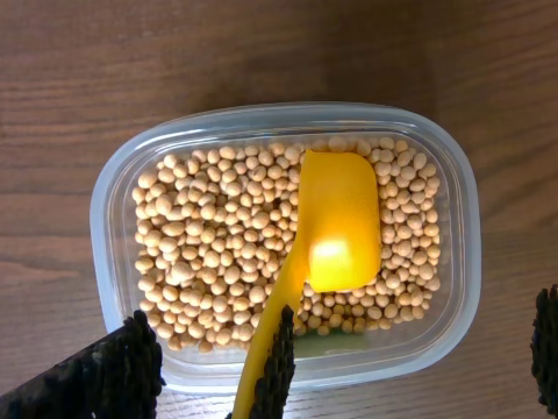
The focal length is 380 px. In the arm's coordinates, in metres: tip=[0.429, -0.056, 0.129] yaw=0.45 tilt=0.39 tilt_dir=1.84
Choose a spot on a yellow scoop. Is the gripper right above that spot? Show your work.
Yellow scoop: pixel (334, 255)
Spot straight below the gripper: (324, 285)
Gap right in the image ≈ 0.003 m
Gap up in the image ≈ 0.013 m
Image right, in the arm's axes = (cos(yaw), sin(yaw)) = (cos(0.45), sin(0.45)) = (0.900, 0.435)
Image up, in the arm's axes = (-sin(yaw), cos(yaw)) = (-0.435, 0.900)
Move = gap right · image right + gap up · image up = 0.003 · (0.900, 0.435) + 0.013 · (-0.435, 0.900) = (-0.003, 0.013) m
New position = tip + move = (0.429, -0.056) + (-0.003, 0.013) = (0.426, -0.043) m
Distance to move = √((-0.003)² + 0.013²) = 0.013 m
Lined up (within 0.02 m)? 0.013 < 0.02, so yes
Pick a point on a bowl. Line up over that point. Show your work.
Bowl: pixel (342, 360)
Spot straight below the gripper: (324, 285)
Gap right in the image ≈ 0.008 m
Gap up in the image ≈ -0.036 m
Image right, in the arm's axes = (cos(yaw), sin(yaw)) = (cos(0.45), sin(0.45)) = (0.900, 0.435)
Image up, in the arm's axes = (-sin(yaw), cos(yaw)) = (-0.435, 0.900)
Move = gap right · image right + gap up · image up = 0.008 · (0.900, 0.435) + (-0.036) · (-0.435, 0.900) = (0.023, -0.029) m
New position = tip + move = (0.429, -0.056) + (0.023, -0.029) = (0.452, -0.085) m
Distance to move = √(0.023² + (-0.029)²) = 0.037 m
Lined up to begin with (within 0.02 m)? 0.037 ≥ 0.02, so no
